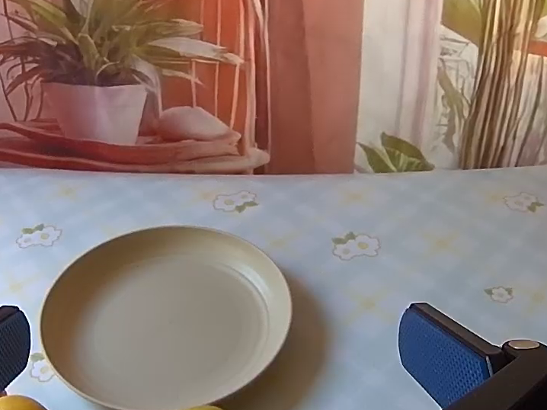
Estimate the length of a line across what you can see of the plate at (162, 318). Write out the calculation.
Real size ≈ 19.6 cm
Opposite edges: (42, 345), (288, 293)
Size in pixels = sqrt((288 - 42)^2 + (345 - 293)^2) = 251 px
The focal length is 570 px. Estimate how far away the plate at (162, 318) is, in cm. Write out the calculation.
Depth = focal length * real size / size in pixels = 570 * 19.6 / 251 = 44.5 cm
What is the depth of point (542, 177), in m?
0.583
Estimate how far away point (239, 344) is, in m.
0.424
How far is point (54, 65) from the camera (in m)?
0.691
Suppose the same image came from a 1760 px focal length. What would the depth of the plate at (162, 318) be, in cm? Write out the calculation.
Depth = focal length * real size / size in pixels = 1760 * 19.6 / 251 = 137.4 cm
